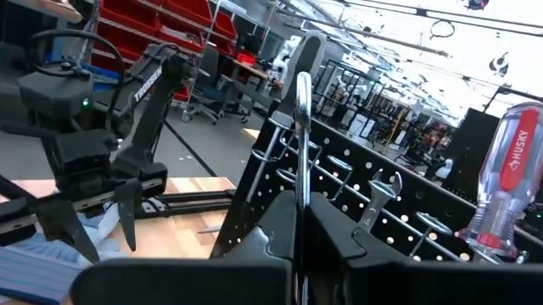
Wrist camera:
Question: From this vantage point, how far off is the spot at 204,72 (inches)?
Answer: 147.7 in

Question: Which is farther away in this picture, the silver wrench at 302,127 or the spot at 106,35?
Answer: The spot at 106,35

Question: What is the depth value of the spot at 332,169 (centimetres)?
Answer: 29.9 cm

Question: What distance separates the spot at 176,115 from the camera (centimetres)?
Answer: 376.0 cm

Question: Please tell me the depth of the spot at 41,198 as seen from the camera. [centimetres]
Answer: 31.0 cm

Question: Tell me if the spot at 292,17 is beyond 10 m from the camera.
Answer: No

